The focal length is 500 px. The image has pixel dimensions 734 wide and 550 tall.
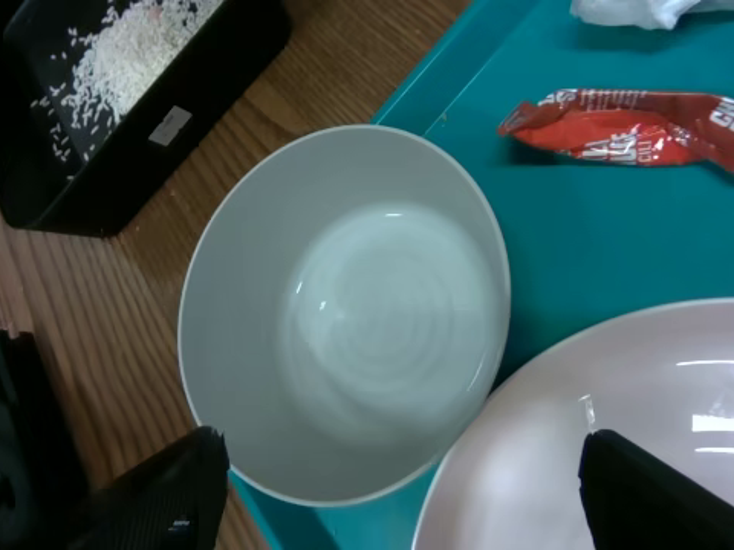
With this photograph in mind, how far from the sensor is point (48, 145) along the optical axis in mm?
339

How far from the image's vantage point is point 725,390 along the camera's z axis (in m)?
0.138

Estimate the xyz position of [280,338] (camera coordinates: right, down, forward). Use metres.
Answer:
(-0.035, 0.026, 0.208)

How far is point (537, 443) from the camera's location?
0.158m

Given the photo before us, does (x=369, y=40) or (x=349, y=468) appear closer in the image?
(x=349, y=468)

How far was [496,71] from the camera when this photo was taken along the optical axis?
0.657 ft

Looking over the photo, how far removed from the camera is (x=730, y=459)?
5.30 inches

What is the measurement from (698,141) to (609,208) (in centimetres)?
3.3

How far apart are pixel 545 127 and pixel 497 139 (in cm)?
3.2

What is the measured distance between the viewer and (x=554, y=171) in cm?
18.0

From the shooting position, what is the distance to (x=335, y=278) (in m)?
0.209

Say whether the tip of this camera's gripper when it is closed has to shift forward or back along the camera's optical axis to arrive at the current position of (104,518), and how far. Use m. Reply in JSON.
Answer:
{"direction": "back", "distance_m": 0.032}

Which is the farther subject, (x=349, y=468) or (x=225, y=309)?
(x=225, y=309)

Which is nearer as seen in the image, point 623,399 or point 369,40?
point 623,399

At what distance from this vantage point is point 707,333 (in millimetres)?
137

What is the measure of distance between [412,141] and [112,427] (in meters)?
0.212

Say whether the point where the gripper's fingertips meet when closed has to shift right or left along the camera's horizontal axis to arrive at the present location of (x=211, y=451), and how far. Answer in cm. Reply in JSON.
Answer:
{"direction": "left", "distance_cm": 3.4}

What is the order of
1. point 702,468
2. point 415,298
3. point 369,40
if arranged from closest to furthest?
point 702,468 < point 415,298 < point 369,40

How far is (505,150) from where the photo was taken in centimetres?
19.0

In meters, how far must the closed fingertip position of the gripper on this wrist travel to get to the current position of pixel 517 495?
0.084

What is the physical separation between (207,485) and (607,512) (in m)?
0.069

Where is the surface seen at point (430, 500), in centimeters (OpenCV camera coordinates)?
(2.0, 6.9, 15.2)

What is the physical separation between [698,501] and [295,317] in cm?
16.7

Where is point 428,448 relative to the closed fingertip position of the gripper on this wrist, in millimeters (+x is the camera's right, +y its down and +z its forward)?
(13, 21, 63)

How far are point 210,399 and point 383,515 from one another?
75 mm

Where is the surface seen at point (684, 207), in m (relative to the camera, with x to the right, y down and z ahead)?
(0.105, -0.023, 0.157)

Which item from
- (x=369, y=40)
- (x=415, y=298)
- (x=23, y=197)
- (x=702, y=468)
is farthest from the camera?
(x=23, y=197)
